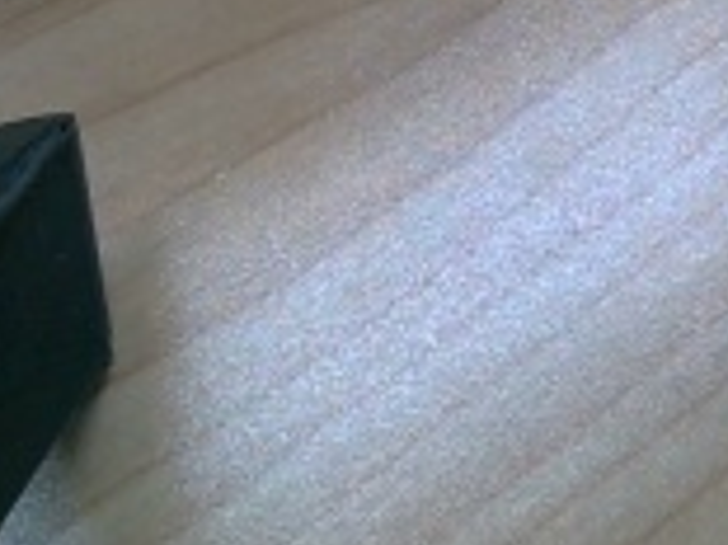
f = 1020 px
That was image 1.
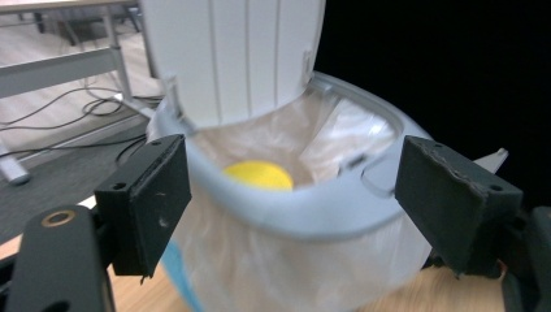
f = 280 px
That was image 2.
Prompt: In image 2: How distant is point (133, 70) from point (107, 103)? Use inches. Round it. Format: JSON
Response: {"estimate_in": 23}

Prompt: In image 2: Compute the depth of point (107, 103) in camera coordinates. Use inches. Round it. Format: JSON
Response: {"estimate_in": 75}

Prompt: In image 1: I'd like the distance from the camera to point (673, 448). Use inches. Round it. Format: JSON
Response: {"estimate_in": 4}

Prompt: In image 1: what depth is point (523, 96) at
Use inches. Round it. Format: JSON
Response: {"estimate_in": 4}

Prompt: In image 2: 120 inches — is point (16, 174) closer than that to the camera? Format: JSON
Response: {"estimate": true}

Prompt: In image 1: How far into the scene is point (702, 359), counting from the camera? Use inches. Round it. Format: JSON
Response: {"estimate_in": 4}

